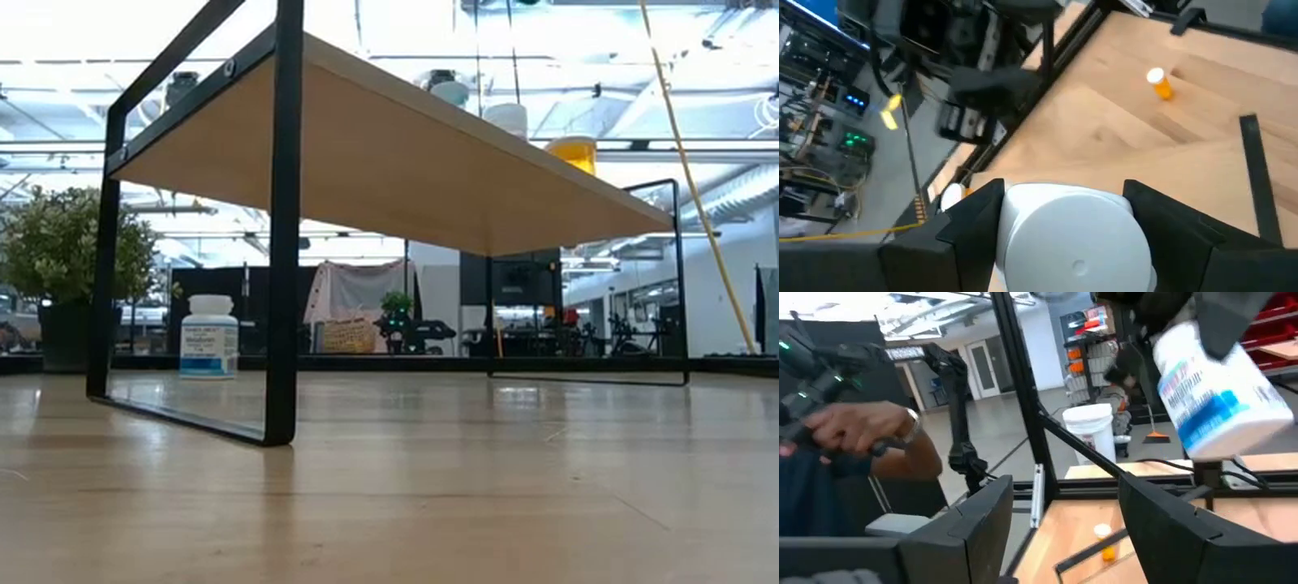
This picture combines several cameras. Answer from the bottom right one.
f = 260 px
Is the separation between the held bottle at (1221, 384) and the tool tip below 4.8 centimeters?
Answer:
no
